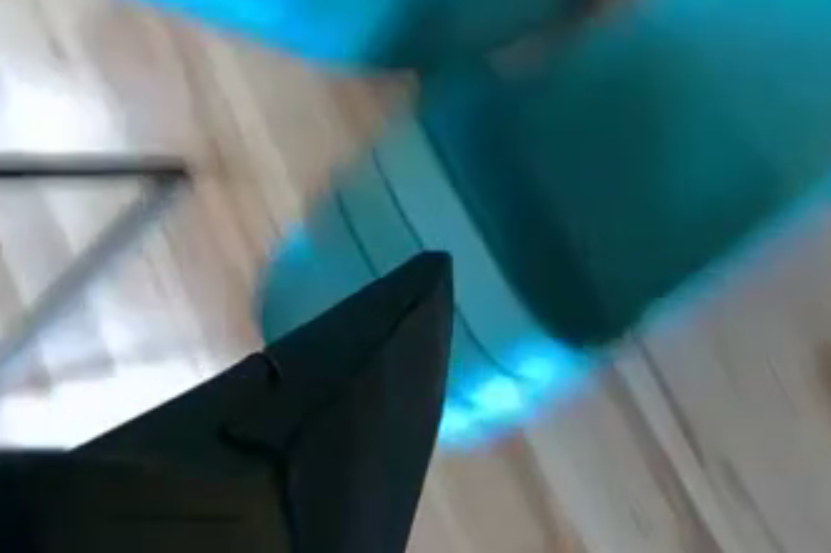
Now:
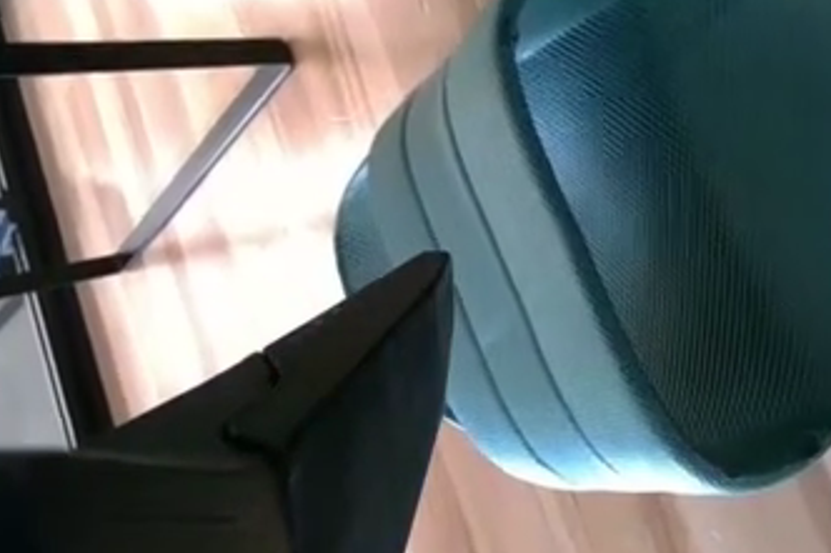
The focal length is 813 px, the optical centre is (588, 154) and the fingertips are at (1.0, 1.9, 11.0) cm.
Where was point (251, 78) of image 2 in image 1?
[141, 201]
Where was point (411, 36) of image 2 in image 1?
[308, 155]
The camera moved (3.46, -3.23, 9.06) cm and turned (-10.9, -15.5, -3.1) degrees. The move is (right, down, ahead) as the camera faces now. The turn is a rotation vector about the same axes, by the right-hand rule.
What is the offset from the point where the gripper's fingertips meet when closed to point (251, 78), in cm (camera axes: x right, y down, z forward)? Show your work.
In image 1: (141, 201)
Lens distortion: small
Without the rotation = (141, 201) rotated by (10.9, 15.5, 3.1) degrees = (396, 31)
Parallax in x = 396 − 251 = 145 px
Pixels from centre = 396 − 588 = -192 px
Depth = (focal length × move right − pixels from centre × move ahead) ÷ parallax = (813 × 3.46 − (-192) × 9.06) ÷ 145 = (2812.98 − (-1739.52)) ÷ 145 = 4552.5 ÷ 145 = 31.4 cm
Right of the camera = (x − centre x) × depth ÷ focal length = (251 − 588) × 31.4 ÷ 813 = -13.0 cm
Down from the camera = (y − centre y) × depth ÷ focal length = (78 − 154) × 31.4 ÷ 813 = -2.9 cm
Offset = (right, down, depth) − fingertips = (-13.0, -2.9, 31.4) − (1.0, 1.9, 11.0) = (-14.0, -4.8, 20.4) cm
Between the fingers? no
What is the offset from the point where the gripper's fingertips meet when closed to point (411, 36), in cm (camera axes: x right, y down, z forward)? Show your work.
In image 1: (308, 155)
Lens distortion: small
Without the rotation = (308, 155) rotated by (10.9, 15.5, 3.1) degrees = (540, -7)
Parallax in x = 540 − 411 = 129 px
Pixels from centre = 540 − 588 = -48 px
Depth = (focal length × move right − pixels from centre × move ahead) ÷ parallax = (813 × 3.46 − (-48) × 9.06) ÷ 129 = (2812.98 − (-434.88)) ÷ 129 = 3247.86 ÷ 129 = 25.2 cm
Right of the camera = (x − centre x) × depth ÷ focal length = (411 − 588) × 25.2 ÷ 813 = -5.5 cm
Down from the camera = (y − centre y) × depth ÷ focal length = (36 − 154) × 25.2 ÷ 813 = -3.7 cm
Offset = (right, down, depth) − fingertips = (-5.5, -3.7, 25.2) − (1.0, 1.9, 11.0) = (-6.5, -5.6, 14.2) cm
Between the fingers? no
